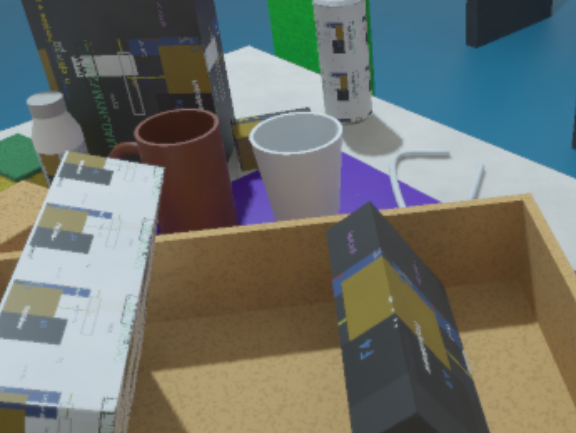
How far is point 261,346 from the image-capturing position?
56.3 cm

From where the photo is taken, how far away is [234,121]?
81.1 cm

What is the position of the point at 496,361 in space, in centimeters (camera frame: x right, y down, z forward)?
(14.3, 10.0, 51.7)

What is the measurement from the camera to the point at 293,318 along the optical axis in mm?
586

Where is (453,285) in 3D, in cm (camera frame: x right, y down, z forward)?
(12.8, 5.3, 59.2)

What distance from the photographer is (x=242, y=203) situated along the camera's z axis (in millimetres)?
745

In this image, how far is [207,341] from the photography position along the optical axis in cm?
57.6

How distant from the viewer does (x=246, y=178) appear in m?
0.79

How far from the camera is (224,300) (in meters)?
0.59

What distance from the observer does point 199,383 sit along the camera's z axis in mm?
539

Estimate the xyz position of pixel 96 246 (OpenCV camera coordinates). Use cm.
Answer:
(-9.7, 1.6, 41.1)

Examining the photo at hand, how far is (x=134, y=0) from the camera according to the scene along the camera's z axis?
0.73 m
